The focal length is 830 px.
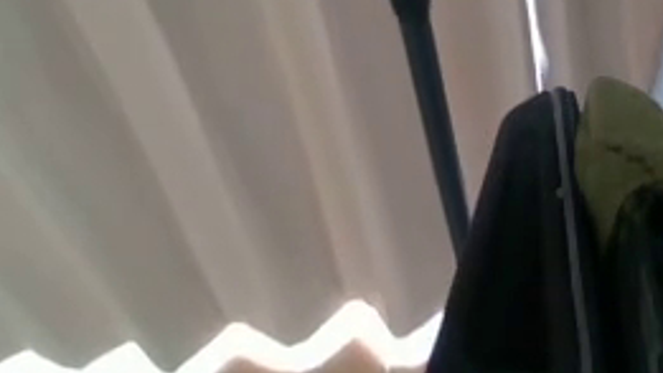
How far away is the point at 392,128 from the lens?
100.9cm

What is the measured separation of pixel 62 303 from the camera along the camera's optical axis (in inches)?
51.78

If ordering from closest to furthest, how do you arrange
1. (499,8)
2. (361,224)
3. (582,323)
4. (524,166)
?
(582,323) < (524,166) < (499,8) < (361,224)

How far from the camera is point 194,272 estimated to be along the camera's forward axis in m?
1.277

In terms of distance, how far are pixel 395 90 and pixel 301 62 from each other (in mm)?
109

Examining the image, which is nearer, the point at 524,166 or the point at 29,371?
the point at 524,166

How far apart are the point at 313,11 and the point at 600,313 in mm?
824

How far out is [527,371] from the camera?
84 millimetres

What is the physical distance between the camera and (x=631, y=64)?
3.096 ft

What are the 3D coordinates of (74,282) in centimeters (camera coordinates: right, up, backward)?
(-34.7, -13.2, -127.9)

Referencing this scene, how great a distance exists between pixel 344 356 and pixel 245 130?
17.71 inches

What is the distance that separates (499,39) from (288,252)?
47.3 cm

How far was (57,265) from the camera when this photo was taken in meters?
1.255

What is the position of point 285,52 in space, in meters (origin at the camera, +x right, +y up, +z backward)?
(-0.048, 0.152, -0.968)

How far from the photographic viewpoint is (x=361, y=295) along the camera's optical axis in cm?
129.6

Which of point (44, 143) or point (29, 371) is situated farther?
point (29, 371)

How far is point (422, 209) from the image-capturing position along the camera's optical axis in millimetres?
1112

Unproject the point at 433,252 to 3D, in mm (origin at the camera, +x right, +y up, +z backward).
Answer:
(143, -91, -1174)

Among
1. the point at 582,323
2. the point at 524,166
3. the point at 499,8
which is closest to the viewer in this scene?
the point at 582,323

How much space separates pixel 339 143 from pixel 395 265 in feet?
0.758

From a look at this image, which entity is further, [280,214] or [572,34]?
[280,214]

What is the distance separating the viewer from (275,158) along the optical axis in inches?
43.23

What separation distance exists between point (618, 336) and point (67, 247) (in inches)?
47.26
